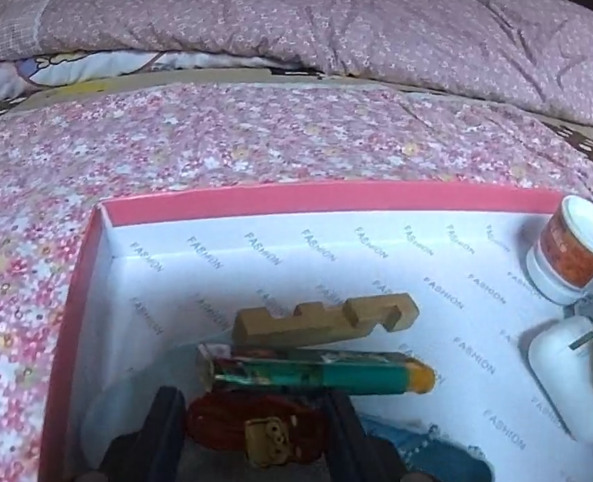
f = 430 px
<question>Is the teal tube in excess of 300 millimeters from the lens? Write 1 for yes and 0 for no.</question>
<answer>0</answer>
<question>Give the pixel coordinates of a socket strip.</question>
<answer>not in this picture</answer>
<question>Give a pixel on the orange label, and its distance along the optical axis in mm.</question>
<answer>(573, 251), 174 millimeters</answer>
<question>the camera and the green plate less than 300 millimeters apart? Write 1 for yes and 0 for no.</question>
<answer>no green plate in view</answer>
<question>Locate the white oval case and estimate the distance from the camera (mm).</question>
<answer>(570, 372), 142 millimeters</answer>
